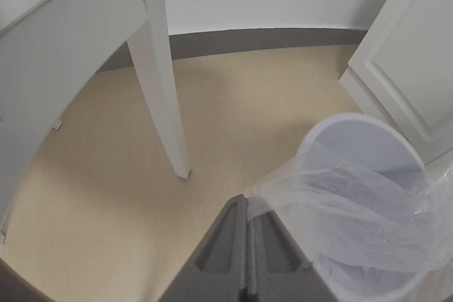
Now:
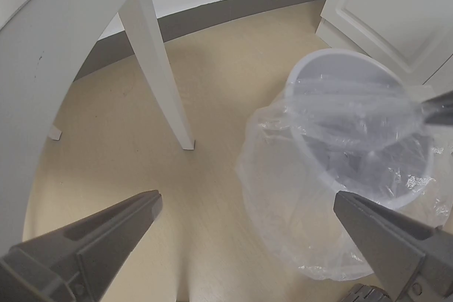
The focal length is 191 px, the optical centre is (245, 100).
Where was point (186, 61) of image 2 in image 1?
[202, 83]
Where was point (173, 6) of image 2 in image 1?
[202, 24]
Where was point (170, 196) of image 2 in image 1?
[152, 220]
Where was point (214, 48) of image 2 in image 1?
[233, 75]
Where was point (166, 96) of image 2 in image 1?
[167, 129]
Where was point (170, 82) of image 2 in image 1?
[174, 116]
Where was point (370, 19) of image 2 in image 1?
[399, 78]
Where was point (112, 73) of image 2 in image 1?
[126, 77]
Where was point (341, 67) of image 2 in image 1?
[360, 134]
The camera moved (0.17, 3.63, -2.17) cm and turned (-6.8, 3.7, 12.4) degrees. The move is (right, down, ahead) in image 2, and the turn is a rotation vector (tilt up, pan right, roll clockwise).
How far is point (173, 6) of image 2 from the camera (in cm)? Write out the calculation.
Same point in image 1: (202, 24)
Lens distortion: too large to triangulate
Estimated depth ~ 51.6 cm
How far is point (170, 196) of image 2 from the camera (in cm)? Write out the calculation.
Same point in image 1: (152, 220)
Lens distortion: too large to triangulate
Estimated depth ~ 34.5 cm
